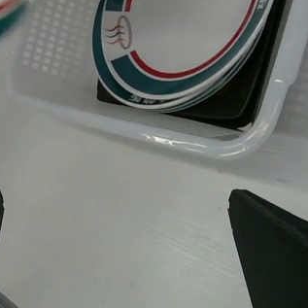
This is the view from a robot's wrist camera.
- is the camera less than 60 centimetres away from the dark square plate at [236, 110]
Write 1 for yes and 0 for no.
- 1
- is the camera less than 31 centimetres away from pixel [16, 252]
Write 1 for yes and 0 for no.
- 0
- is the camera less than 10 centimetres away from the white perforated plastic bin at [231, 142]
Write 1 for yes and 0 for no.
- 0
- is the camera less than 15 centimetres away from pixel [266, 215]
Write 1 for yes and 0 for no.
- 1
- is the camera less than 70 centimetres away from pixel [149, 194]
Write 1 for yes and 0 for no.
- 1
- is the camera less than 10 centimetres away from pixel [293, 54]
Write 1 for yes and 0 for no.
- 0
